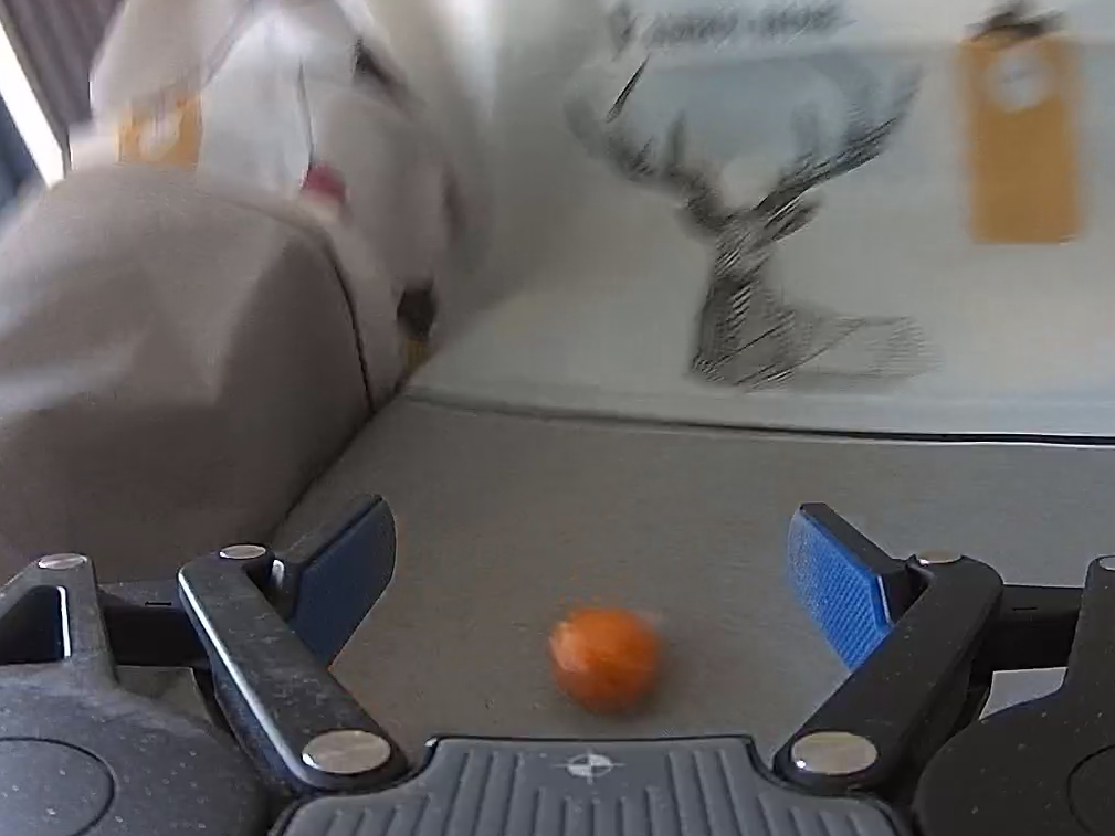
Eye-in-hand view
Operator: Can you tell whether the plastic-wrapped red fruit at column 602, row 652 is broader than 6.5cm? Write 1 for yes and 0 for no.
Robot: 0
